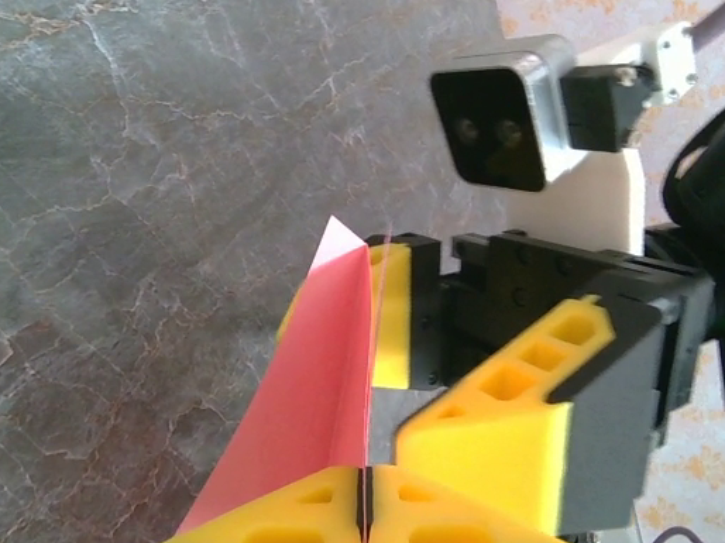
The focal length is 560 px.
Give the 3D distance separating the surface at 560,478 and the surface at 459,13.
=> I'd say 46.3 centimetres.
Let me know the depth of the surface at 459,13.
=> It's roughly 49.4 centimetres from the lens.
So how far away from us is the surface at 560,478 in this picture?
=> 12.2 centimetres or so.
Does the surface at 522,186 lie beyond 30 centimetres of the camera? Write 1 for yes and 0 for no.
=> 0
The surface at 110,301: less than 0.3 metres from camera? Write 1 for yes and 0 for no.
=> 1
